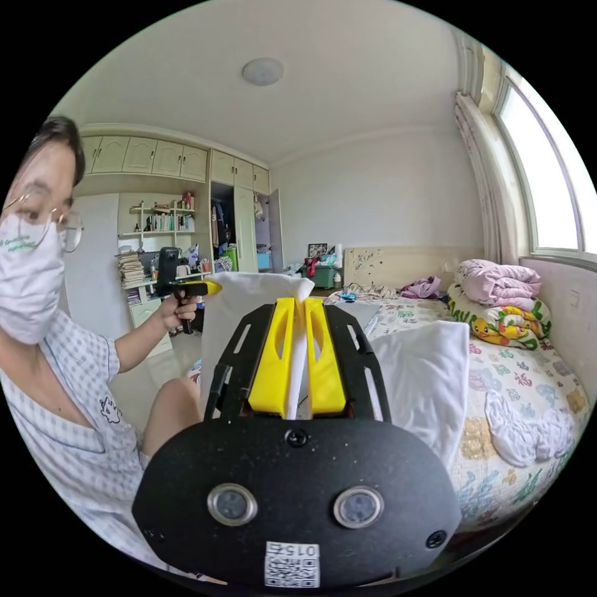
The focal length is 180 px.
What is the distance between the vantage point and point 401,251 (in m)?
1.991

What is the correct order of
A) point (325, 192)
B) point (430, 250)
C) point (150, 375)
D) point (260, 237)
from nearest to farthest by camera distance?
point (150, 375), point (430, 250), point (325, 192), point (260, 237)

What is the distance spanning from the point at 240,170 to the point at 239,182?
0.776 ft

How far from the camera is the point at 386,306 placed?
1.529 m

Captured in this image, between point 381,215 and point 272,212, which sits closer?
point 381,215

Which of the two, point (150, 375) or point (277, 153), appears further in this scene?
point (277, 153)

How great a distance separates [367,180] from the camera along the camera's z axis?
202.8 centimetres

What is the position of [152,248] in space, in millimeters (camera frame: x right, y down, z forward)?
(-1987, -686, 1861)

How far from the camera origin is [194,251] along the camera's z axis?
227.2 centimetres

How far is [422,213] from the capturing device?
1.761 metres

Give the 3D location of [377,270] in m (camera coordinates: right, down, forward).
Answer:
(1.030, -0.369, 2.168)

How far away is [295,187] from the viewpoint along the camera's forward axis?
260.4cm

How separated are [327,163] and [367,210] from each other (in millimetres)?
1009

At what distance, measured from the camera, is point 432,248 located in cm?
177.1

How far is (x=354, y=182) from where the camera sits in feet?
6.991

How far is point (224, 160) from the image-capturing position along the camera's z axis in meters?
2.019

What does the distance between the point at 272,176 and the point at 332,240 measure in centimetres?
171.6

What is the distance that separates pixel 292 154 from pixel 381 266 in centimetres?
237.6

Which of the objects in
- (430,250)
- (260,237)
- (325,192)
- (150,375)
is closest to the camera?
(150,375)

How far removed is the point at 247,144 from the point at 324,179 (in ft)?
4.367

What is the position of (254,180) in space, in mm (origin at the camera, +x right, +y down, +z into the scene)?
(-742, -1971, 2544)

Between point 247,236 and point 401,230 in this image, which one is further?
point 247,236

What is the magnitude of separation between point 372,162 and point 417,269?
1609 mm
